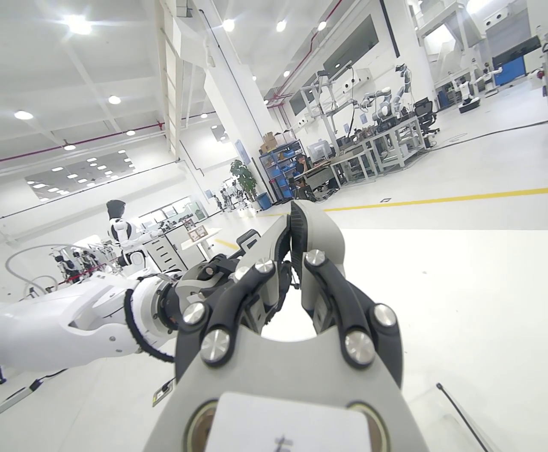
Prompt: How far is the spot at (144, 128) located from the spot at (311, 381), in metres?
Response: Around 8.943 metres, point to point.

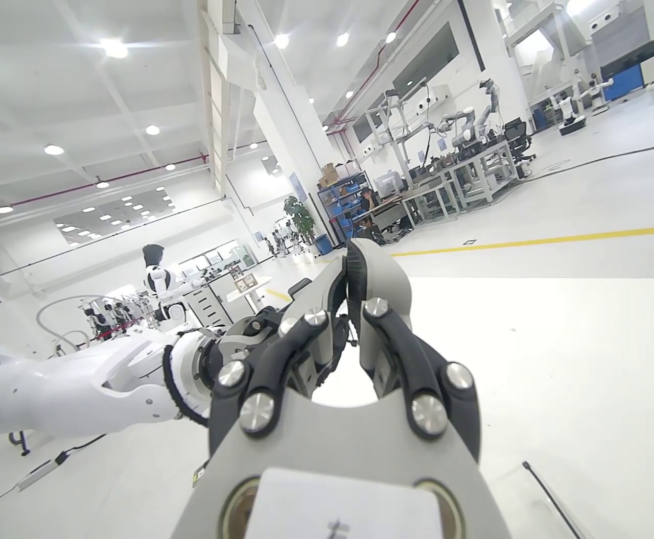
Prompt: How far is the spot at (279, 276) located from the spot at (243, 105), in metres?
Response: Around 4.251 metres, point to point.

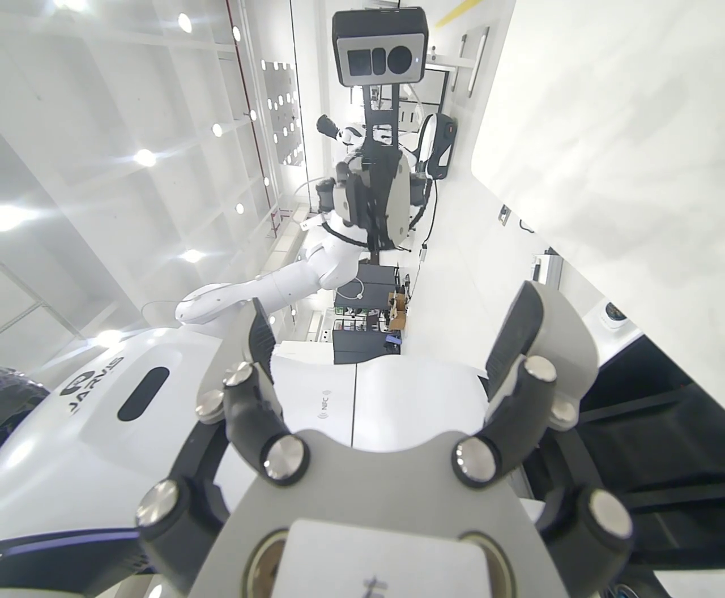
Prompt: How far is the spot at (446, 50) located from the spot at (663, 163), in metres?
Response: Around 3.880 metres, point to point.

